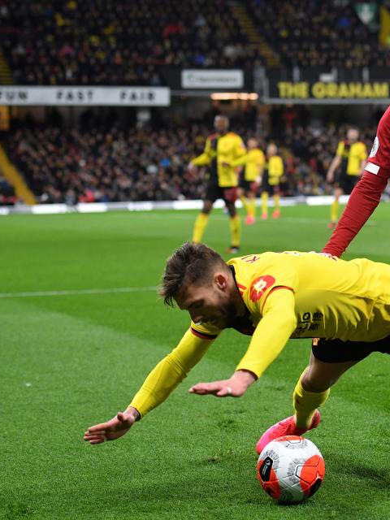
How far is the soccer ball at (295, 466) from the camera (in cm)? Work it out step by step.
Edges: (256, 470), (325, 470)
Actual span ≈ 30.3 cm
Apparent span = 325 − 256 = 69 px
Focal length ≈ 930 px
Distance from the camera = focal length × actual span ÷ apparent span = 930 × 30.3 ÷ 69 = 408.4 cm
